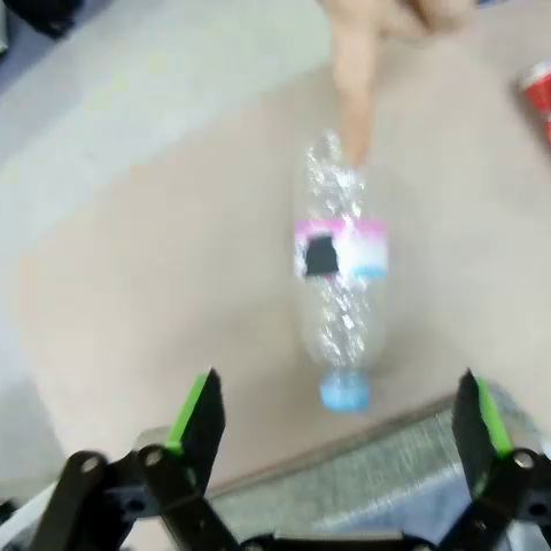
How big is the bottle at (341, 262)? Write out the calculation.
Actual size: about 16.6 cm
Endpoints: (341, 147), (341, 410)
Size in pixels = 410 - 147 = 263 px
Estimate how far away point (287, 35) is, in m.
1.079
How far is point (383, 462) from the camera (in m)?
0.253
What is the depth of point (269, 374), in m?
0.300
